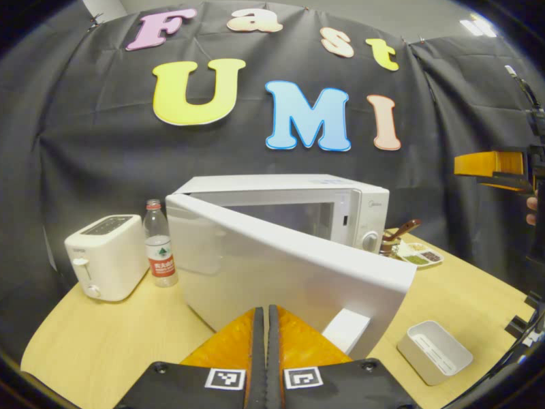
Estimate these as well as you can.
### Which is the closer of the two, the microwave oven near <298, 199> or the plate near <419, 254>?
microwave oven

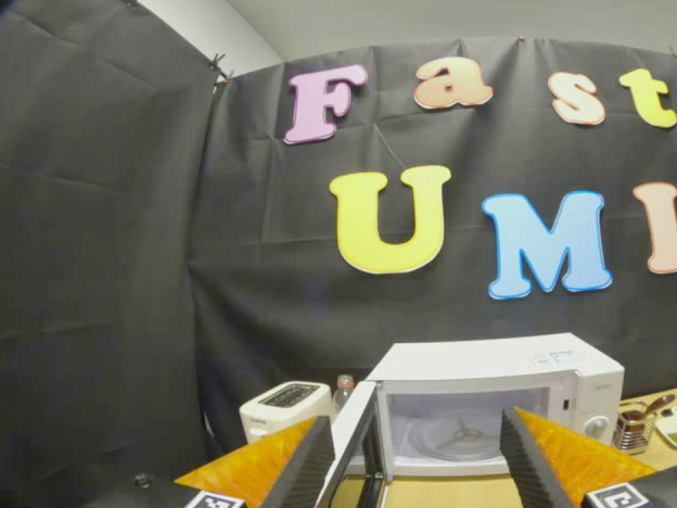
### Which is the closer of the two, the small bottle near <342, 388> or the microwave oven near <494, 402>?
microwave oven

